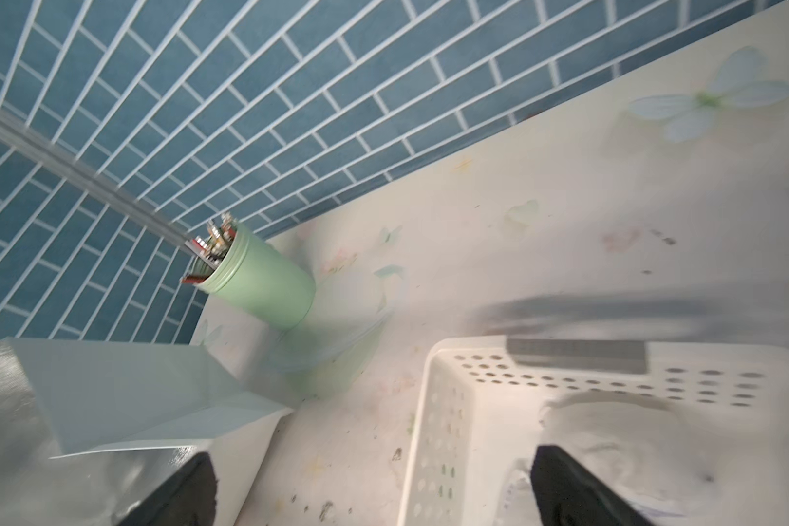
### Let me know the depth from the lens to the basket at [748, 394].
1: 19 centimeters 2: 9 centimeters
1

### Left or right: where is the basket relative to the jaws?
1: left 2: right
2

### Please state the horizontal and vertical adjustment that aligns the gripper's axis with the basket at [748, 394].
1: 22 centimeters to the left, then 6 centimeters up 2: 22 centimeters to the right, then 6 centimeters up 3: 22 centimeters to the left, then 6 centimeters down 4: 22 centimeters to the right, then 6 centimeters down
4

